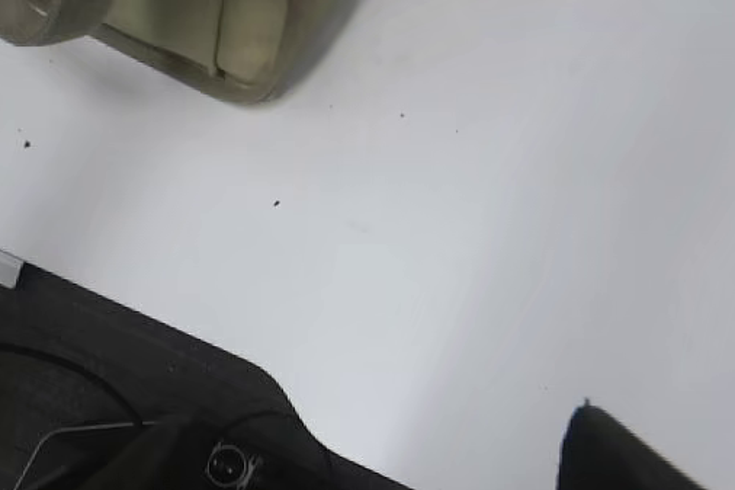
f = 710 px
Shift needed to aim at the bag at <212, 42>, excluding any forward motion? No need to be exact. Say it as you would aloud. Left by three inches / up by two inches
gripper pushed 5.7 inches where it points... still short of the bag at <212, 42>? Yes
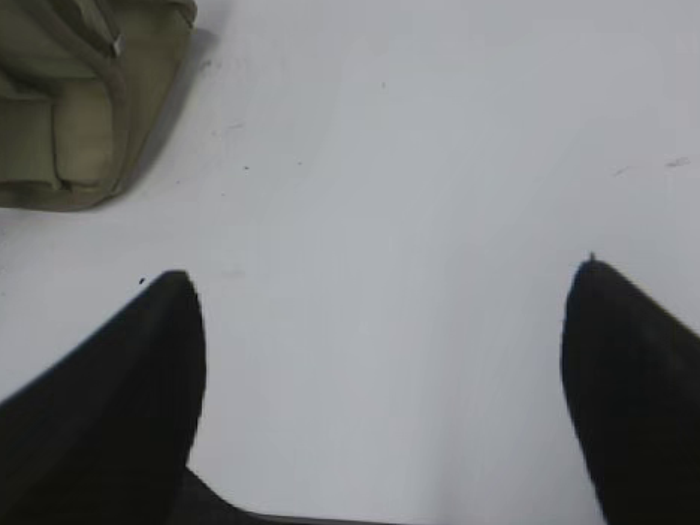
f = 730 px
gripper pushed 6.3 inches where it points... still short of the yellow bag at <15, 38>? Yes
